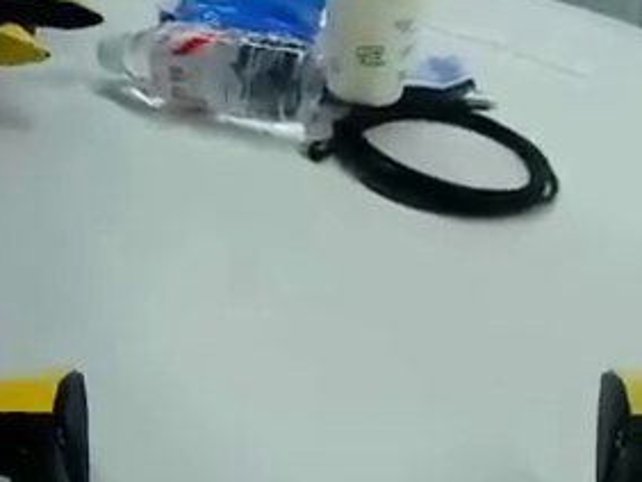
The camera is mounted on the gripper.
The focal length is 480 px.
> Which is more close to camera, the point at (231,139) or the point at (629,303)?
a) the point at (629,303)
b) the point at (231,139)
a
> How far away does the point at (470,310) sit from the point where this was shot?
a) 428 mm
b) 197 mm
b
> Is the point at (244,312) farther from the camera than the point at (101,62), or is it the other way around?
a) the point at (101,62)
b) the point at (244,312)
a
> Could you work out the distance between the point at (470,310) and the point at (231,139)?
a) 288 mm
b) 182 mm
b
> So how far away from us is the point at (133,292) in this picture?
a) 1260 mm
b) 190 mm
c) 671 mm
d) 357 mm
b
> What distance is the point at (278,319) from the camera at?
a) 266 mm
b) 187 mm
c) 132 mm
b
